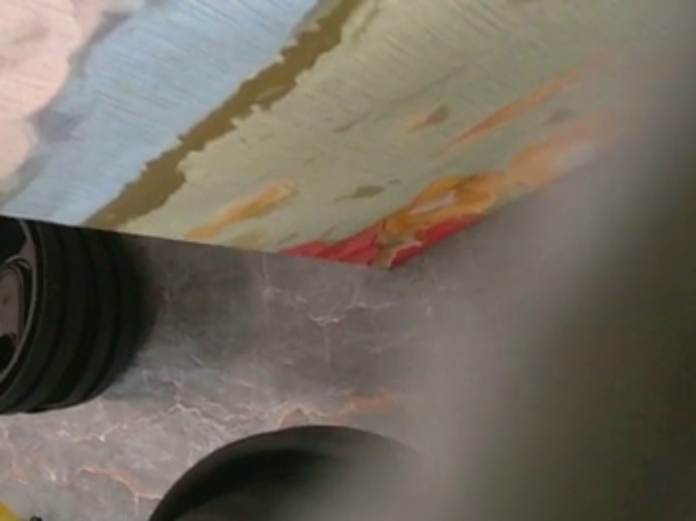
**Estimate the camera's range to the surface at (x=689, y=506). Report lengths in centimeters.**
20.3

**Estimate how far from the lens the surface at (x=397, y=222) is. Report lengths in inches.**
8.7

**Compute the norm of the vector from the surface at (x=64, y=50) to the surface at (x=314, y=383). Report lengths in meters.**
0.179

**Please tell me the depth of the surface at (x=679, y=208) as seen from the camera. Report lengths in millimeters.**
209

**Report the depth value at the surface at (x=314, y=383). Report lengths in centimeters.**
26.5

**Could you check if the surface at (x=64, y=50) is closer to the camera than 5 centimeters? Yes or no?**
No

